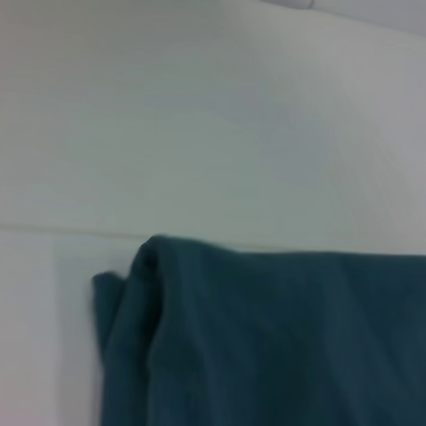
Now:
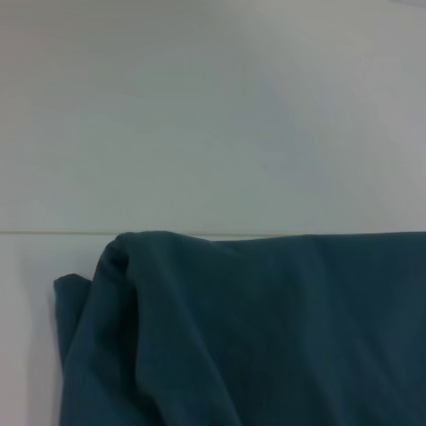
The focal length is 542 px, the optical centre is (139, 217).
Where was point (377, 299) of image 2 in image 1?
[395, 318]
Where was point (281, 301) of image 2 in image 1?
[306, 312]
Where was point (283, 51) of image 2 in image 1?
[307, 76]
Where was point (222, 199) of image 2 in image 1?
[249, 212]
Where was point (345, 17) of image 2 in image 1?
[366, 48]
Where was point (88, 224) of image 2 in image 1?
[123, 226]
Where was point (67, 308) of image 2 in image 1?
[105, 303]
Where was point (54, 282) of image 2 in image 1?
[93, 278]
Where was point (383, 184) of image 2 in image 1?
[402, 211]
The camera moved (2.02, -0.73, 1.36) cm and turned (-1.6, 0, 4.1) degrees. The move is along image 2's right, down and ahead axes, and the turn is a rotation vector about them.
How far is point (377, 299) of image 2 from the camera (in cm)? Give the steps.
In image 1: (395, 318)
Lens distortion: small
With the camera's turn undone = (395, 318) rotated by (1.6, 0, -4.1) degrees = (400, 284)
Disparity in x = 400 - 377 = 23 px
Pixels from centre = 400 - 139 = 261 px
Depth = (focal length * move right - pixels from centre * move ahead) / disparity = (542 * 2.02 - 261 * 1.36) / 23 = (1094.84 - 354.96) / 23 = 739.88 / 23 = 32.2 cm
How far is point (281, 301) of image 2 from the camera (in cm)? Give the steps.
In image 1: (306, 312)
Lens distortion: small
With the camera's turn undone = (306, 312) rotated by (1.6, 0, -4.1) degrees = (311, 284)
Disparity in x = 311 - 281 = 30 px
Pixels from centre = 311 - 139 = 172 px
Depth = (focal length * move right - pixels from centre * move ahead) / disparity = (542 * 2.02 - 172 * 1.36) / 30 = (1094.84 - 233.92) / 30 = 860.92 / 30 = 28.7 cm
